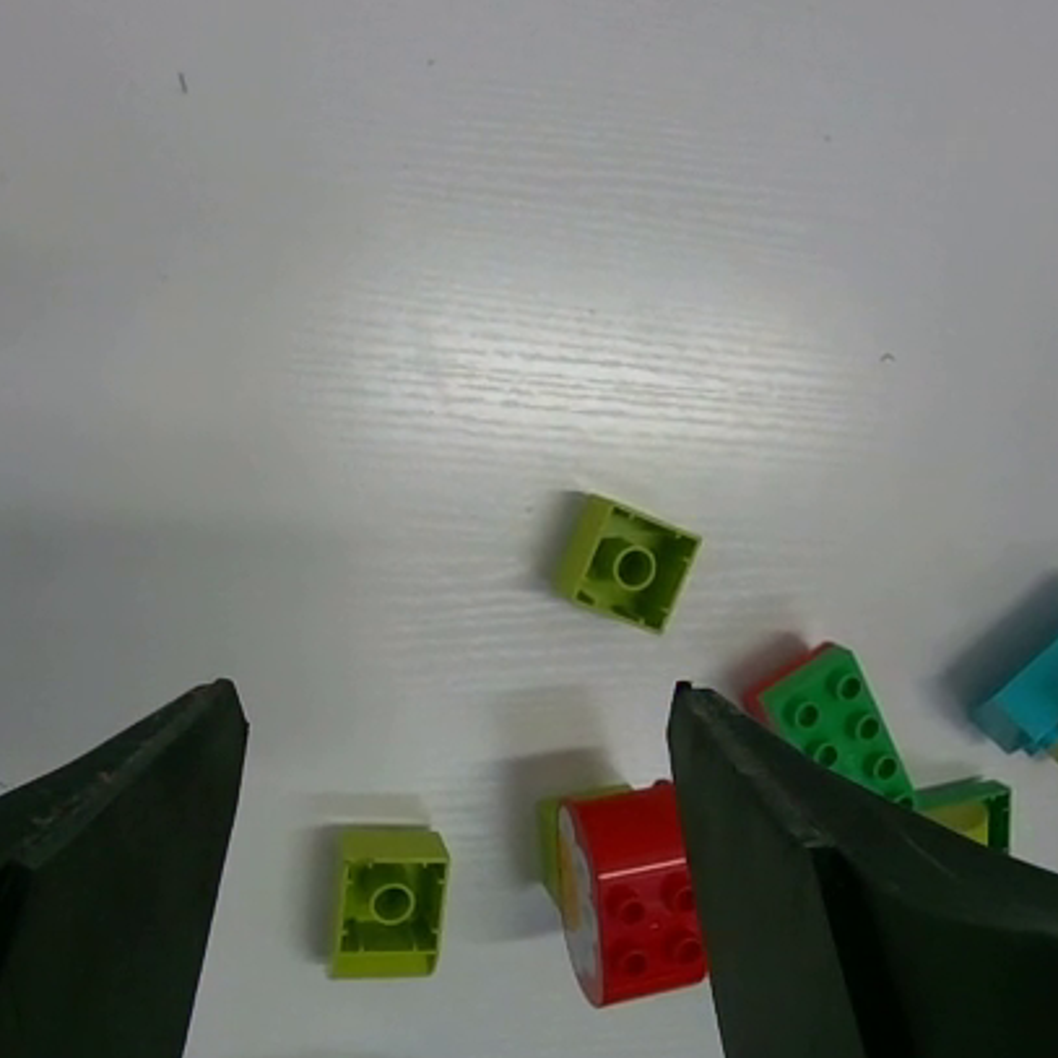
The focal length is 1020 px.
1. Which sideways nudge to the green brick near (x=393, y=869) is the risky one with the red lego near (x=625, y=877) nearby, right or left from the camera's view?
right
2. If you stood behind the lens, would the green brick near (x=393, y=869) be on your right compared to the red lego near (x=625, y=877)?
no
